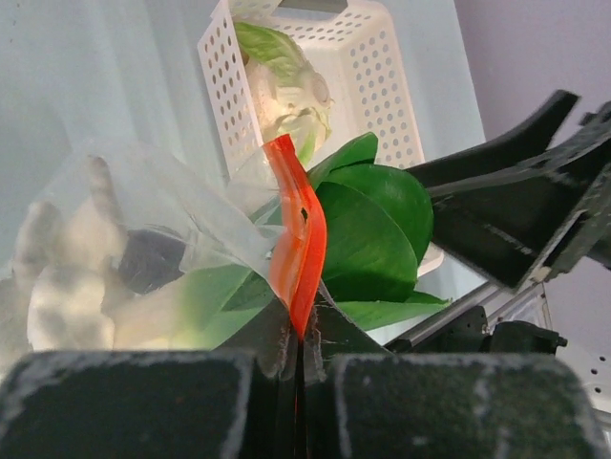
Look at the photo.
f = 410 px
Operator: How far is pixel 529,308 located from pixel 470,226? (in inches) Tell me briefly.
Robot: It comes to 24.7 inches.
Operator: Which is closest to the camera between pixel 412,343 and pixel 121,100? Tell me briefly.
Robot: Pixel 121,100.
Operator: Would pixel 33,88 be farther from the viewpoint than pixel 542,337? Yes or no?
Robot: No
